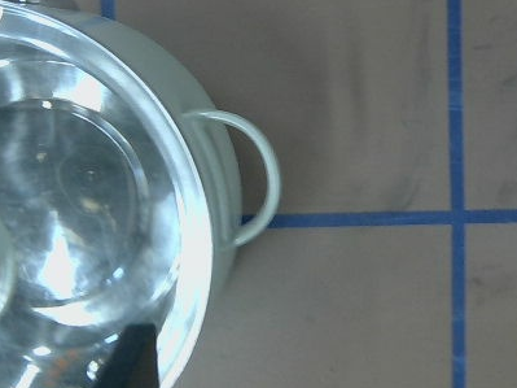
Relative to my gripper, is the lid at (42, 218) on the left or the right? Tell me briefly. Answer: Hmm, left.
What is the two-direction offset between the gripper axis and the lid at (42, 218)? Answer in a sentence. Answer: Shift 17 cm left and 3 cm down.
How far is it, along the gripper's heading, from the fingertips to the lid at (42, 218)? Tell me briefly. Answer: 22 cm along the approach axis.
